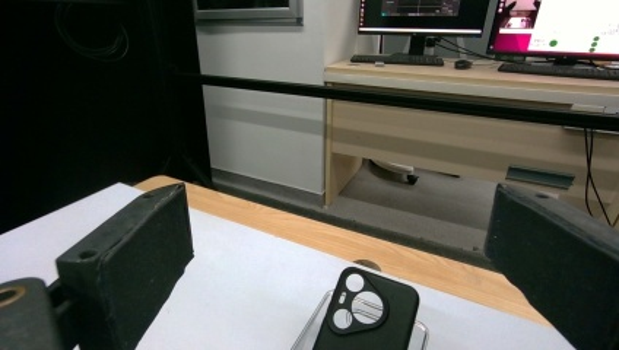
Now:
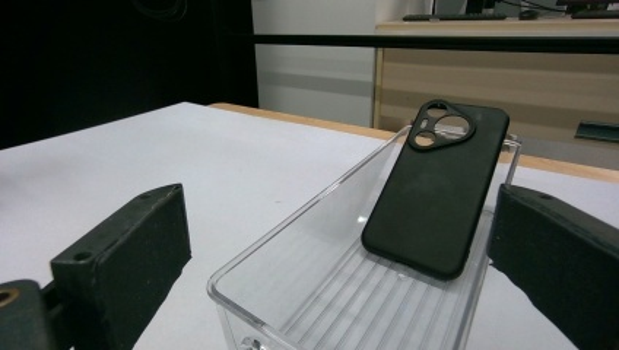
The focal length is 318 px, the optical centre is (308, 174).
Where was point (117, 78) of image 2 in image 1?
[49, 124]
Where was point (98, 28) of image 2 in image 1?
[24, 73]
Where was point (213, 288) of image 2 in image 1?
out of view
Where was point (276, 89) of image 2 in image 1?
[228, 123]
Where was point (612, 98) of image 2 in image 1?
[533, 146]
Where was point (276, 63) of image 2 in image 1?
[227, 97]
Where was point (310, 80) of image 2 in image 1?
[262, 116]
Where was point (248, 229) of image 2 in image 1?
out of view
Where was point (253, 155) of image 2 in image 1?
[184, 282]
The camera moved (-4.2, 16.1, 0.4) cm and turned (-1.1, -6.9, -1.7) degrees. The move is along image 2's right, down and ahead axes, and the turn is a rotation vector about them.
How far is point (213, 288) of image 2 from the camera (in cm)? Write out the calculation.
Match in image 1: out of view, so can't triangulate
Depth ≈ 13.4 cm
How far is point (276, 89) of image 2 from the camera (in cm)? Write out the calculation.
Match in image 1: (228, 123)
Lens distortion: small
With the camera's turn undone = (228, 123) rotated by (1.1, 6.9, 1.7) degrees = (269, 116)
Disparity in y = 116 - 89 = 27 px
Pixels from centre = 116 - 174 = -58 px
Depth = (focal length × move down - pixels from centre × move ahead) / disparity = (318 × 16.1 - (-58) × 0.4) / 27 = (5119.8 - (-23.2)) / 27 = 5143 / 27 = 190.5 cm
